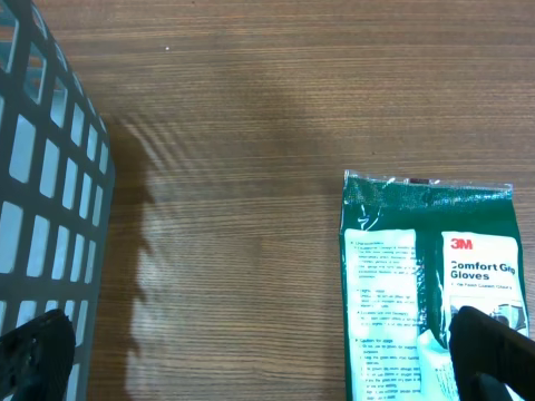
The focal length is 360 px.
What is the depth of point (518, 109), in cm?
31.0
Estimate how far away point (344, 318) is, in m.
0.254
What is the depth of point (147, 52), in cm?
32.7
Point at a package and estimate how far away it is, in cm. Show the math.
Pixel: (429, 234)
Edges: (343, 286), (523, 284)
Apparent size = sqrt((523 - 343)**2 + (286 - 284)**2) = 180 px
Real size ~ 12.9 cm
Depth = focal length * real size / apparent size = 360 * 12.9 / 180 = 25.8 cm
